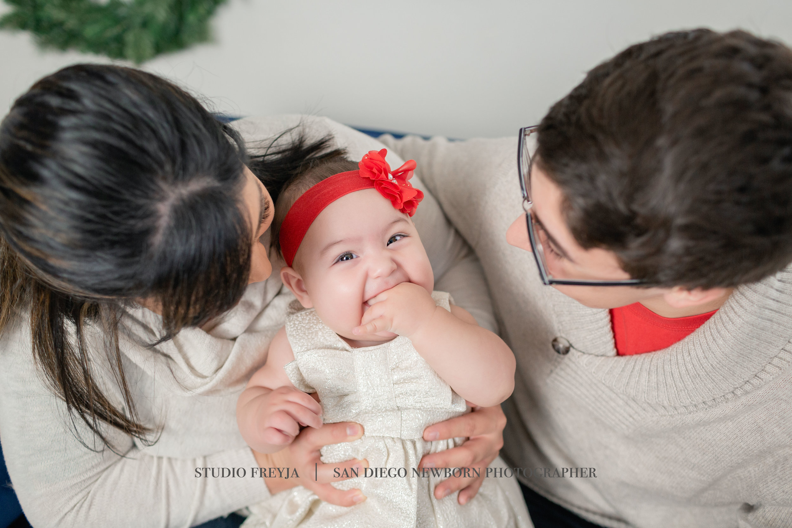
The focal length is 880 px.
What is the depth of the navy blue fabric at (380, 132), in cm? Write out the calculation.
Endpoints: (354, 128), (431, 137)
True size ≈ 8.9 cm
Apparent size = √((431 - 354)² + (137 - 128)²) = 78 px
Depth = focal length · true size / apparent size = 880 · 8.9 / 78 = 100.4 cm
